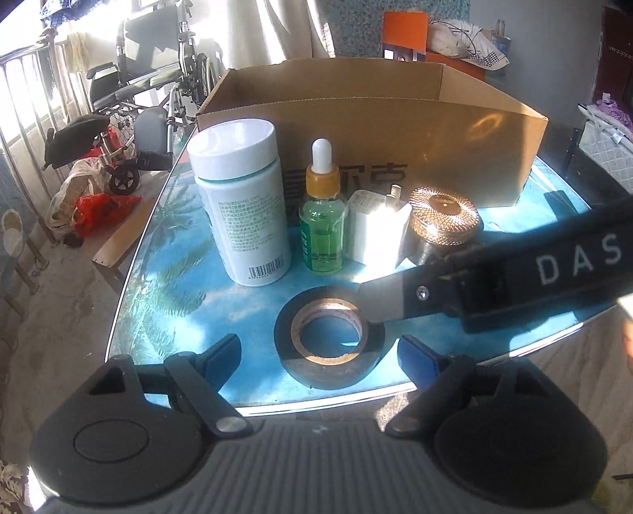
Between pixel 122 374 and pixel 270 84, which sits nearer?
pixel 122 374

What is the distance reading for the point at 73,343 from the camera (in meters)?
0.700

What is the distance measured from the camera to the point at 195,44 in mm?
1217

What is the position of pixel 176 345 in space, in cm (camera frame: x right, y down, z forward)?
(-10.0, 5.5, 18.6)

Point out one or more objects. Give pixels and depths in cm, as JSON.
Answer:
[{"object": "gold patterned lid", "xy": [444, 221], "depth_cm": 19.7}, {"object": "white bottle", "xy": [241, 206], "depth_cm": 16.2}, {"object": "black tape roll", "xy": [328, 339], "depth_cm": 16.8}, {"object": "blue table", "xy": [178, 245], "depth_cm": 25.4}, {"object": "white charger", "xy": [376, 233], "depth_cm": 20.2}, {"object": "wheelchair", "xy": [150, 79], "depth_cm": 93.5}]

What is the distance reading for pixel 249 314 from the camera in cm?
20.5

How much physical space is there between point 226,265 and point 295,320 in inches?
3.04

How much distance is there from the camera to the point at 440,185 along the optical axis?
244mm

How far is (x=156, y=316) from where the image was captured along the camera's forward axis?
202mm

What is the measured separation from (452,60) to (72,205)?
199.5 cm

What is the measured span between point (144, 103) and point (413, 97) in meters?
1.605

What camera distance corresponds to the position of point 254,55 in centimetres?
105.6

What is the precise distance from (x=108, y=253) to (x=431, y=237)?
0.845 meters

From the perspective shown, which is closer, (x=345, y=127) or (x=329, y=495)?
(x=329, y=495)

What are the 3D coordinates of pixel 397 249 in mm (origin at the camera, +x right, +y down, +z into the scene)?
(56, -13, 205)

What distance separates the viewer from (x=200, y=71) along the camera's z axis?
1199 millimetres

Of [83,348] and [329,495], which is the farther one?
[83,348]

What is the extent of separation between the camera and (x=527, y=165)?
9.30 inches
